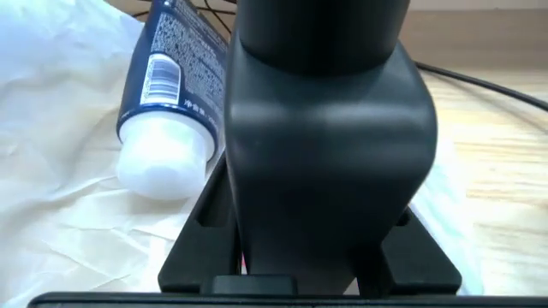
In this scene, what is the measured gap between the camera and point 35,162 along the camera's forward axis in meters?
0.156

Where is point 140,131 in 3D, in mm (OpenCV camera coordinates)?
(-71, -13, 151)

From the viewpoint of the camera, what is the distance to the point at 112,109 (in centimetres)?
18.8

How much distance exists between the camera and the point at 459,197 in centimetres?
17.6

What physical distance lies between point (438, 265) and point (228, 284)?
5.4 cm

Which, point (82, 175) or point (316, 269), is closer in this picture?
point (316, 269)

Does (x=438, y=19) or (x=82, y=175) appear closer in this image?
(x=82, y=175)

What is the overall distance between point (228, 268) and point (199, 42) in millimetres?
202

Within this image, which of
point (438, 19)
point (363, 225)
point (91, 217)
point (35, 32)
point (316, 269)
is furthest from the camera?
point (438, 19)

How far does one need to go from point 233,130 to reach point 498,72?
0.318 meters

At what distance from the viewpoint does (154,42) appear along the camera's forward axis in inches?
7.29

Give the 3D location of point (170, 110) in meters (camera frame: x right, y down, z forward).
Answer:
(-0.057, -0.025, 0.157)

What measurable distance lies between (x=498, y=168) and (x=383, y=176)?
19.4 cm

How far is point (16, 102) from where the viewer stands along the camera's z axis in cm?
14.0

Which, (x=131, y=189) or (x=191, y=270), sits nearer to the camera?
(x=191, y=270)

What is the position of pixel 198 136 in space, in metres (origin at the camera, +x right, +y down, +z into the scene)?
(-0.044, -0.011, 0.165)

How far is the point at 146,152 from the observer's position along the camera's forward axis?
15.1cm

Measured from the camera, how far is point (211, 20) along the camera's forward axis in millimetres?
324

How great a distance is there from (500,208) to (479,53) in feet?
0.635

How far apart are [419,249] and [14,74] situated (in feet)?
0.612

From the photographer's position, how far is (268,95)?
0.049 m

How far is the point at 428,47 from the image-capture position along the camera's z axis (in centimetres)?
29.5

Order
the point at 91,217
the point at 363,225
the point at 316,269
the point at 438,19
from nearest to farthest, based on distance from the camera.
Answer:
1. the point at 363,225
2. the point at 316,269
3. the point at 91,217
4. the point at 438,19
